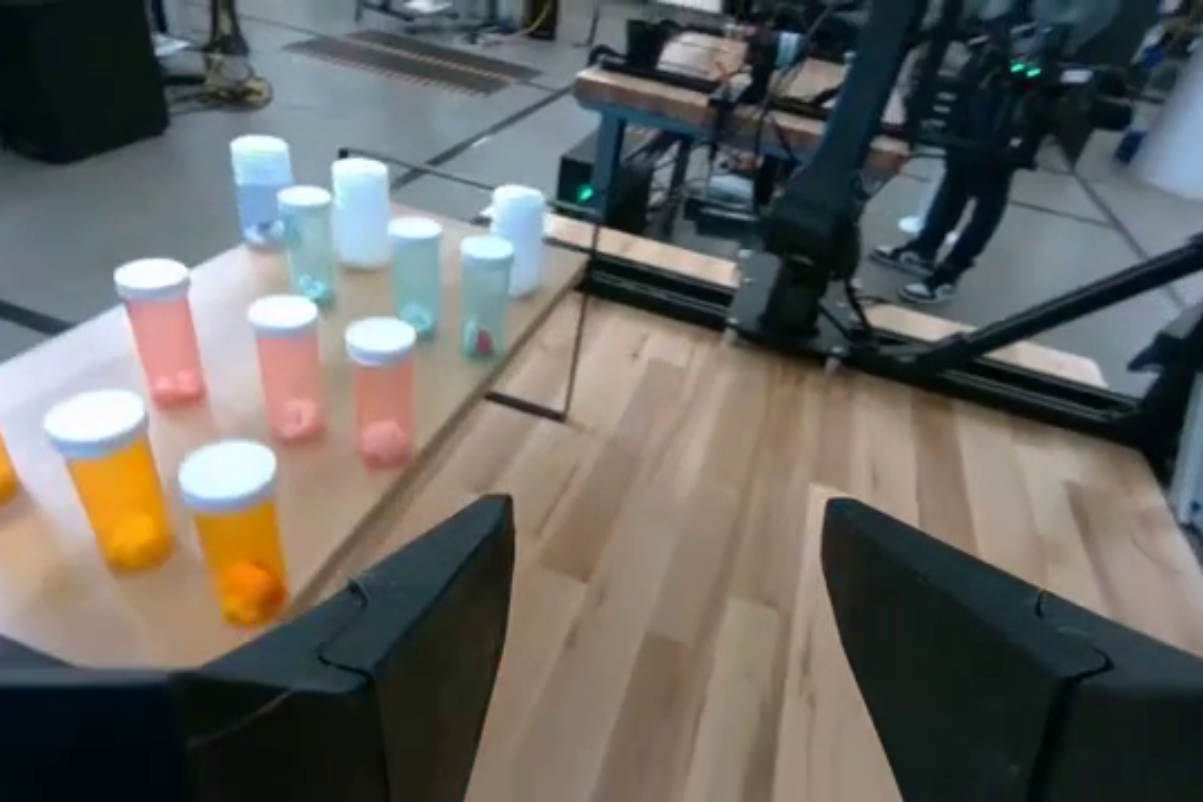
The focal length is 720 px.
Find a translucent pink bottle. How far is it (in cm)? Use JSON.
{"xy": [377, 335], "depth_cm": 28.2}
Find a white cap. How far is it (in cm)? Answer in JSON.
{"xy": [228, 468], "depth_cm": 21.5}
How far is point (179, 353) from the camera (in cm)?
31.6
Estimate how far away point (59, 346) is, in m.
0.347
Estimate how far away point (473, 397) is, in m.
0.370
